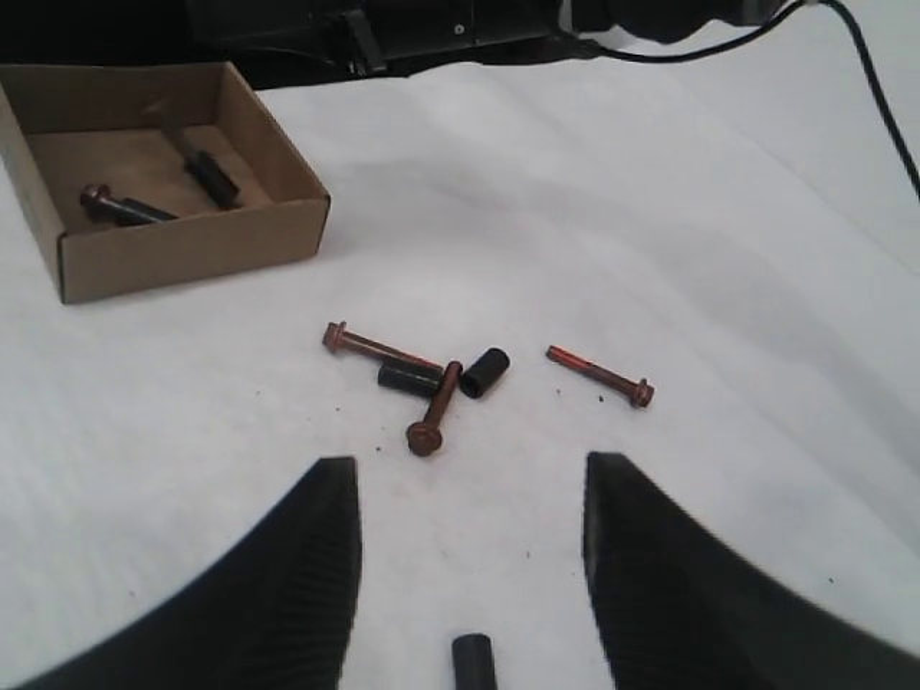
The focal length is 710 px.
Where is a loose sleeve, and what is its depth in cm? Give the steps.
Position in the image: (475, 664)
Edge pixels: (454, 664), (494, 660)
Span in the image = √((494 - 454)² + (664 - 660)²) = 40 px
Real span ≈ 1.7 cm
Depth = focal length × real span / span in the image = 710 × 1.7 / 40 = 30.2 cm
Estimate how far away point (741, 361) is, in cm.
54.1
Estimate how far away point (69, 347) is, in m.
0.364
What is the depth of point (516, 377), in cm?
45.2
